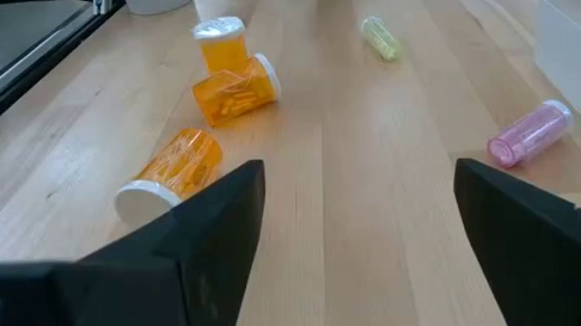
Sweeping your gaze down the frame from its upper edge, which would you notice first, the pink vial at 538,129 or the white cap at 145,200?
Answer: The pink vial.
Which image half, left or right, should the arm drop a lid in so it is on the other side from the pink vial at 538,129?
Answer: Left.
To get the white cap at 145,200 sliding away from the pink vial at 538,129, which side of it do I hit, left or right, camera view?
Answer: Right.
